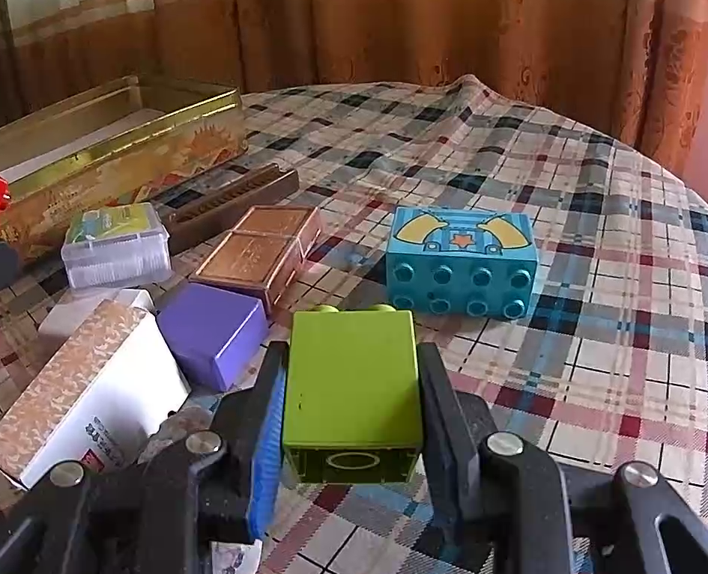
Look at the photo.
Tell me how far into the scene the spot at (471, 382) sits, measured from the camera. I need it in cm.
16.6 cm

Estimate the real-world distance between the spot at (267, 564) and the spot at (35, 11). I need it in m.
1.528 m

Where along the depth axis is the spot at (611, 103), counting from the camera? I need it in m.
0.545 m

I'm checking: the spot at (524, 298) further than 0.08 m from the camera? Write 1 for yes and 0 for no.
1

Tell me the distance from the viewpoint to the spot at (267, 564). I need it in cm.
11.6 cm

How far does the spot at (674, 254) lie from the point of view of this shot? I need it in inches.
8.0 in

